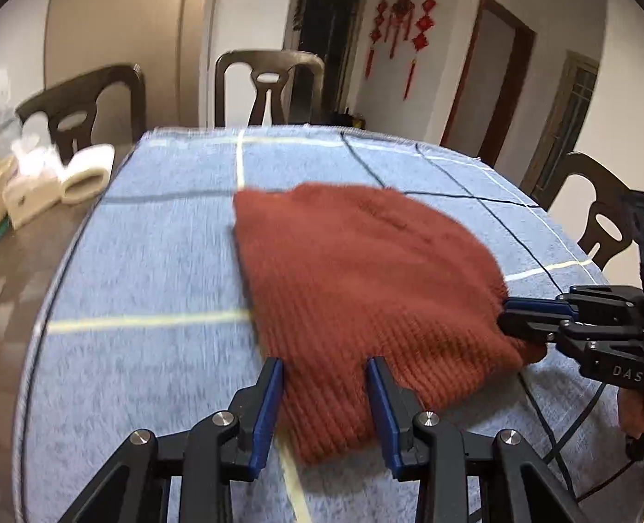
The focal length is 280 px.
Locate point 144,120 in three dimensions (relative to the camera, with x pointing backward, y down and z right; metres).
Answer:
(-0.519, -0.349, -0.418)

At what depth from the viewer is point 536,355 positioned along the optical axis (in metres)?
0.144

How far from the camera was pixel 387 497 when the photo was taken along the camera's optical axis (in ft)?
0.316

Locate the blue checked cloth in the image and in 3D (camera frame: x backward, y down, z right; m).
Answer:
(164, 250), at (-0.196, -0.011, -0.121)

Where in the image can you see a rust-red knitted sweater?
[363, 269]

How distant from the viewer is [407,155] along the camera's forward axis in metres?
0.464

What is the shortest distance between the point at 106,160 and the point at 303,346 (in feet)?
1.227

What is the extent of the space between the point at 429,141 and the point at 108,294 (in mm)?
2563

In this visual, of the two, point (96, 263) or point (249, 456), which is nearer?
point (249, 456)

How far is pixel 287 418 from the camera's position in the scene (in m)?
0.104

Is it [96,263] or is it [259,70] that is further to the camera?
[259,70]

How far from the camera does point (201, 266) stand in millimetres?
191

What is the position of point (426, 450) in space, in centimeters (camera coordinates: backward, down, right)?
(-6.3, 5.2, 3.0)

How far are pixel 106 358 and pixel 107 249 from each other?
4.12 inches

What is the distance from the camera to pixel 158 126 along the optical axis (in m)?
0.796

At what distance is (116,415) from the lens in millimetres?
100

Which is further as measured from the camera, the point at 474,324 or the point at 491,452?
the point at 474,324

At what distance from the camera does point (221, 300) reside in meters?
0.172

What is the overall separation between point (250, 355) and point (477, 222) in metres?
0.313
